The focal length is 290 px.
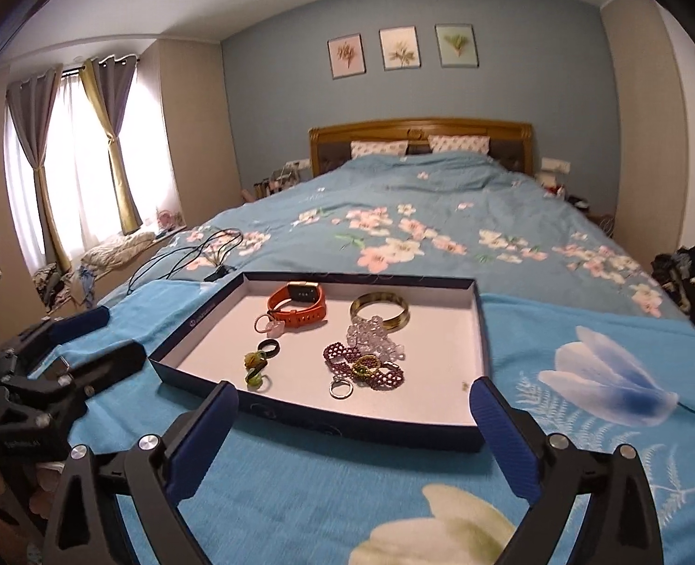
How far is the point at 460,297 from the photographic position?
0.964ft

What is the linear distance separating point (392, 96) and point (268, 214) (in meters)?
1.570

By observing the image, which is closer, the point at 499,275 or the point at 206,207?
the point at 499,275

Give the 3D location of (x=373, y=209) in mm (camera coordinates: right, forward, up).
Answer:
(80, 860, 224)

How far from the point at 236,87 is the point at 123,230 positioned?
1775 mm

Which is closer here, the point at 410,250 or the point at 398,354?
the point at 398,354

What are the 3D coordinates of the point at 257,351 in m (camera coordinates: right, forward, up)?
(-0.084, 0.252, -0.063)

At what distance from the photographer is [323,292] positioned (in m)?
0.321

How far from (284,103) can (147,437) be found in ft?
9.255

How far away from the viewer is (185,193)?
2.190 meters

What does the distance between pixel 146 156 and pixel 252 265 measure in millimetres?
2354

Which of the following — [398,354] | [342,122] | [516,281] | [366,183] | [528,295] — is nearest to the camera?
[398,354]

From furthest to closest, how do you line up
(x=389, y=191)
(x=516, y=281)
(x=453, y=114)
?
(x=453, y=114), (x=389, y=191), (x=516, y=281)

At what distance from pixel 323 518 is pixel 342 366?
0.129 m

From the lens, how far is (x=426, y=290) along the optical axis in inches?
12.04

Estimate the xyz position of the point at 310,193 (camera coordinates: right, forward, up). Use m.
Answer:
(-0.190, 1.420, 0.459)

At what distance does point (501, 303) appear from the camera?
281 millimetres

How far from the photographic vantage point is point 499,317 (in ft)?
0.867

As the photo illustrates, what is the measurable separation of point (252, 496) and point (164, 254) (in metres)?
1.037

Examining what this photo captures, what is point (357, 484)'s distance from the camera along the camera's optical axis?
0.471 feet

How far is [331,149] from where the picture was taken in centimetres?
221.7

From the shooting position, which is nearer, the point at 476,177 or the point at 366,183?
the point at 366,183

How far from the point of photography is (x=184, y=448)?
0.204 ft
